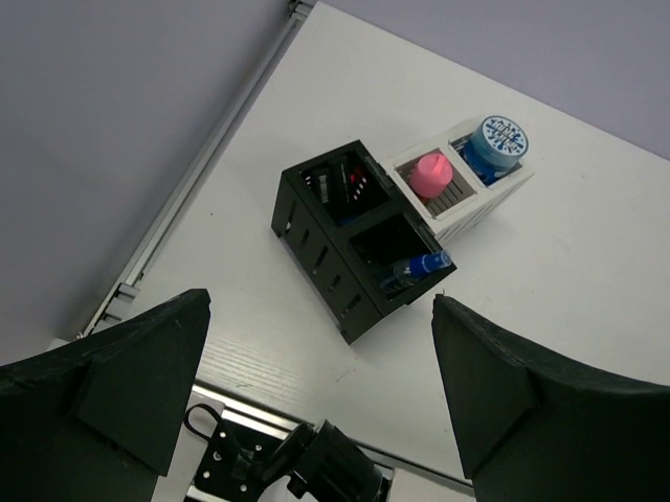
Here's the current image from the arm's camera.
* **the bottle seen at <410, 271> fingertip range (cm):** 30
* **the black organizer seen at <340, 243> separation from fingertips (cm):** 27
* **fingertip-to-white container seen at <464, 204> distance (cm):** 37
